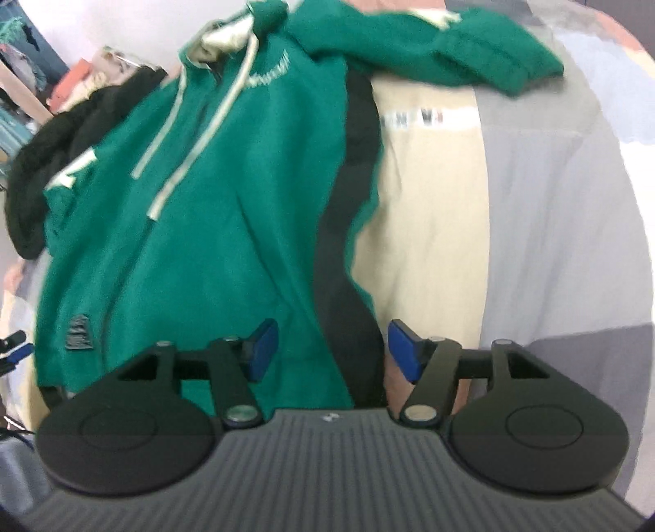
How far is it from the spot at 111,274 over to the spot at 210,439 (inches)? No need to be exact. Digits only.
13
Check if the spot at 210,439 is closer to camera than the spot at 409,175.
Yes
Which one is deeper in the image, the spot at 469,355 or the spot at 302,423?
spot at 469,355
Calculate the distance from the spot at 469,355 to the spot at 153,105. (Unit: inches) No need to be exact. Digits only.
23
